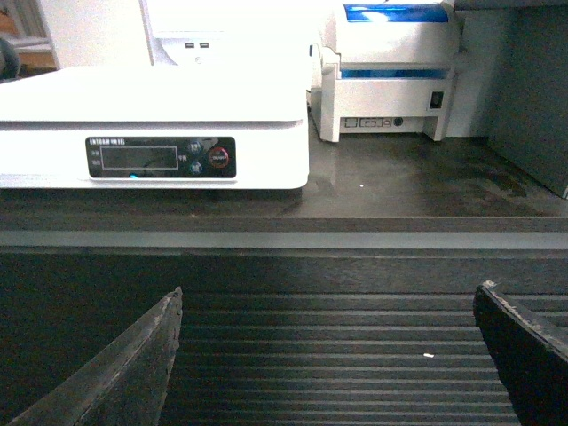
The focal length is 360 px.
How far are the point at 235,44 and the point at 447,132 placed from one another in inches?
14.13

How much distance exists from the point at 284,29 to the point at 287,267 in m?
0.428

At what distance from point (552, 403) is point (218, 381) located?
407 millimetres

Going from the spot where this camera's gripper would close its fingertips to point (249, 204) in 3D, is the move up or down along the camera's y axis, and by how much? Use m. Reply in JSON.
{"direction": "up", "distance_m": 0.038}

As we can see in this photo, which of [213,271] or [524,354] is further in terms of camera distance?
[213,271]

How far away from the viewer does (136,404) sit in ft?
0.249

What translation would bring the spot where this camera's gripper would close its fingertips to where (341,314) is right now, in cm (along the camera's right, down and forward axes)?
(4.2, 7.3, 26.7)

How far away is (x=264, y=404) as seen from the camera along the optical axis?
0.442 meters

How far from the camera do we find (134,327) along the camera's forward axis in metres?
0.084

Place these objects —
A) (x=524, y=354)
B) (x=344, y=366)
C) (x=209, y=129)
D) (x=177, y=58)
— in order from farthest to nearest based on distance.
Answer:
(x=177, y=58) → (x=344, y=366) → (x=209, y=129) → (x=524, y=354)

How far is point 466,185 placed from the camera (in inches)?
15.00

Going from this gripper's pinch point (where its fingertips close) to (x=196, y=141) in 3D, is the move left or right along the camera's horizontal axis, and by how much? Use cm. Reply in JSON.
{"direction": "left", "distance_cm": 9.0}

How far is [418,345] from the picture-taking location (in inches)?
15.26

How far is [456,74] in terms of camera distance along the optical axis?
45.4 centimetres

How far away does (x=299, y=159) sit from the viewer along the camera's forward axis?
12.75 inches

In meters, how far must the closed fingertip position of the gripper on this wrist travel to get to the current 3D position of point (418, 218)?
0.248

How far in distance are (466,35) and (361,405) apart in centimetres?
46.9

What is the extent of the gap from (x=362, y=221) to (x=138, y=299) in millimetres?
232

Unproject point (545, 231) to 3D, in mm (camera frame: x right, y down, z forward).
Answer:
(230, 9, 327)

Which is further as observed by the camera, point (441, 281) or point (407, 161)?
point (407, 161)

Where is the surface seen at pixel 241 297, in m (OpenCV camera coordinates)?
(-0.050, 0.077, 0.358)

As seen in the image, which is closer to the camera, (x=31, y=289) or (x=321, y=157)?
(x=31, y=289)

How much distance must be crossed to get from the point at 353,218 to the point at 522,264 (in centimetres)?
16.8

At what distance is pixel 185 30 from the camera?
55.3 cm

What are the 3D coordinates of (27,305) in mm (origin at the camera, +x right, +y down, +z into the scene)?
(-268, 86, 362)

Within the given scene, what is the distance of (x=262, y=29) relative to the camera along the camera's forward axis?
57.8 centimetres

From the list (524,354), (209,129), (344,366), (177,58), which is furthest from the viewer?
(177,58)
